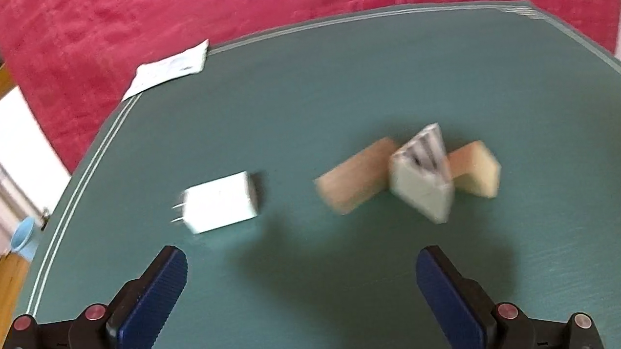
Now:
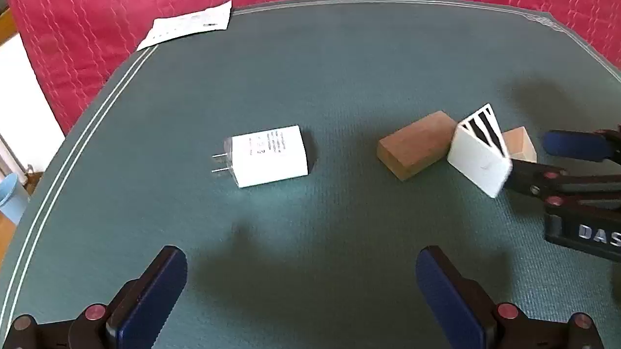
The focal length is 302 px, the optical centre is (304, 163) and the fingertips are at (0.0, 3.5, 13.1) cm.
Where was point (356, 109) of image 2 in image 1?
[309, 144]
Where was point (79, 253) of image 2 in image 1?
[77, 294]
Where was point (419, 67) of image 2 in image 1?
[377, 88]
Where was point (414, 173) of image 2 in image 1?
[355, 206]
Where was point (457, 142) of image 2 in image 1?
[396, 171]
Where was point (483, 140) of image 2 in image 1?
[423, 167]
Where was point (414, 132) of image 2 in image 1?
[354, 165]
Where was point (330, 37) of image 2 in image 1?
[294, 68]
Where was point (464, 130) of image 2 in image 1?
[400, 159]
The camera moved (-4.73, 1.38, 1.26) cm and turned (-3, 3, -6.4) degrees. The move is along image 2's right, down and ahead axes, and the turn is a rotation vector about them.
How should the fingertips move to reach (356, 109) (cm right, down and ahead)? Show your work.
Same point in image 1: (309, 144)
Lens distortion: small
Corrected for the turn = (309, 144) rotated by (3, -3, 6.4) degrees = (296, 128)
Parallax in x = 296 - 356 = -60 px
Pixels from centre = 296 - 304 = -8 px
Depth = (focal length × move right - pixels from centre × move ahead) / parallax = (302 × (-4.73) - (-8) × 1.26) / (-60) = (-1428.46 - (-10.08)) / (-60) = -1418.38 / (-60) = 23.6 cm
Right of the camera = (x - centre x) × depth / focal length = (356 - 304) × 23.6 / 302 = 4.1 cm
Down from the camera = (y - centre y) × depth / focal length = (109 - 163) × 23.6 / 302 = -4.2 cm
Offset = (right, down, depth) - fingertips = (4.1, -4.2, 23.6) - (0.0, 3.5, 13.1) = (4.1, -7.7, 10.5) cm
Would the fingertips close on that exact spot? no
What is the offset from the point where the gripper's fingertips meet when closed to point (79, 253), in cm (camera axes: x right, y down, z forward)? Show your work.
Same point in image 1: (77, 294)
Lens distortion: too large to triangulate
Depth by eye ≈ 15.8 cm
Right of the camera ≈ -15.4 cm
Down from the camera ≈ 6.2 cm
Offset = (right, down, depth) - fingertips = (-15.4, 6.2, 15.8) - (0.0, 3.5, 13.1) = (-15.4, 2.7, 2.7) cm
Would the fingertips close on that exact spot? no
